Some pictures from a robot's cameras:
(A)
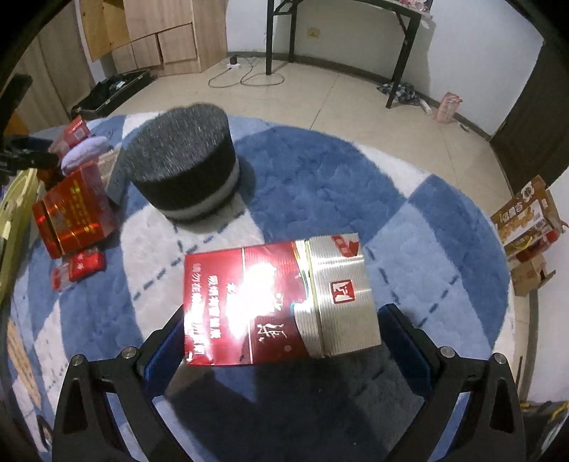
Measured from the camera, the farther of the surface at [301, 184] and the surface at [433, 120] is the surface at [433, 120].
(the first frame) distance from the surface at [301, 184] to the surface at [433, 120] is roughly 1.637 metres
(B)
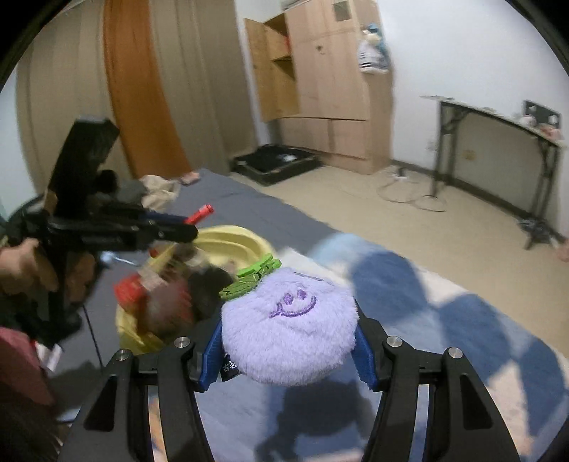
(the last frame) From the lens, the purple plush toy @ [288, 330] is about 0.090 metres away.
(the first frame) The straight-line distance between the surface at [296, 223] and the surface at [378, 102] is 1.457 metres.
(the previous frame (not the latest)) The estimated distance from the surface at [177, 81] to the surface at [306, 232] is 1.799 metres.
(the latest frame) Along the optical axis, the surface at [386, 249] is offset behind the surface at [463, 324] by 0.133 metres.
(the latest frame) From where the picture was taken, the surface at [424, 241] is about 0.989 metres away.
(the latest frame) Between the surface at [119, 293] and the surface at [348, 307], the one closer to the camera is the surface at [348, 307].
